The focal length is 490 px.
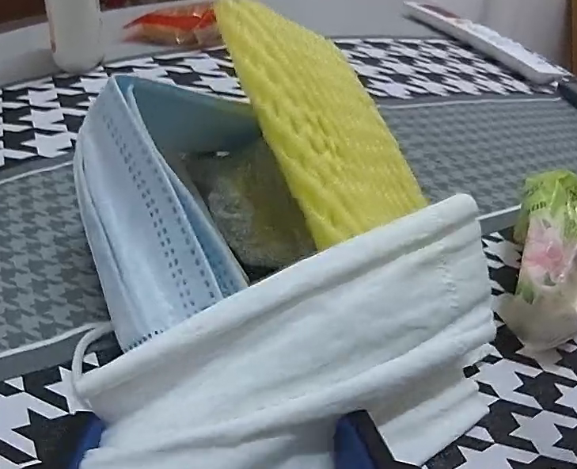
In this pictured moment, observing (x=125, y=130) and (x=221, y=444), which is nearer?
(x=221, y=444)

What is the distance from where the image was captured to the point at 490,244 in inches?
7.85

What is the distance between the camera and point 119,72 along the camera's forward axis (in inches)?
11.96

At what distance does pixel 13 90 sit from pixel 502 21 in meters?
1.92

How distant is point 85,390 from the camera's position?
0.09 metres

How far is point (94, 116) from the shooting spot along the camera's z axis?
0.13 metres

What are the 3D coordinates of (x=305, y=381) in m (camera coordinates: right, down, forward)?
(0.004, 0.032, 0.102)

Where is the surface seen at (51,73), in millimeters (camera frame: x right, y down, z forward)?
(-163, -119, 303)

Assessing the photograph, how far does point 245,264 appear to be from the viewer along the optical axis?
15.5 centimetres

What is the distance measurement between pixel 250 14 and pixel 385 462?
0.14 metres

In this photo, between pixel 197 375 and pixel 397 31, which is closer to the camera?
pixel 197 375

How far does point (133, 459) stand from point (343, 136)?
0.368 ft

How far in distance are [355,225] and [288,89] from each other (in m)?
0.05

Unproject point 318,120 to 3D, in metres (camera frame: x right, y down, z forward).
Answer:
(0.010, -0.036, 0.150)

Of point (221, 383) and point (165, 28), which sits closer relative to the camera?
point (221, 383)

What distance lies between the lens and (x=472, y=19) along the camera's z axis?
1624 millimetres

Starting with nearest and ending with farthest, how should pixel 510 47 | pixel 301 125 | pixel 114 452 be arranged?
1. pixel 114 452
2. pixel 301 125
3. pixel 510 47

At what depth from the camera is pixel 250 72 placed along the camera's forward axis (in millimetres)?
145

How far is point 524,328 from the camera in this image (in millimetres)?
153

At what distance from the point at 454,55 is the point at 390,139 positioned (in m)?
0.28

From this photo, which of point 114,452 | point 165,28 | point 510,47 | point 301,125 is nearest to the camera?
point 114,452

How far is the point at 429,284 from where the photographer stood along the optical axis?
0.377 feet

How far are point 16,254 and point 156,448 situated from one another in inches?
4.51
